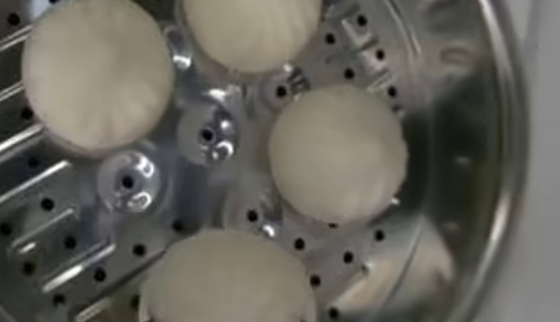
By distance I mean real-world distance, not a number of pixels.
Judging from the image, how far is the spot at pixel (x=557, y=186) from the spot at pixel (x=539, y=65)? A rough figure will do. 116 mm
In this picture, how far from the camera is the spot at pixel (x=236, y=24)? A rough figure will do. 301 mm
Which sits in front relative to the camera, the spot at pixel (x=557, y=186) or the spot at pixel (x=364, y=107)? the spot at pixel (x=364, y=107)
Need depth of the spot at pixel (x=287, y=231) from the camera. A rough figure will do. 342 mm
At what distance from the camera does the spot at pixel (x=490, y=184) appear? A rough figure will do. 321 mm
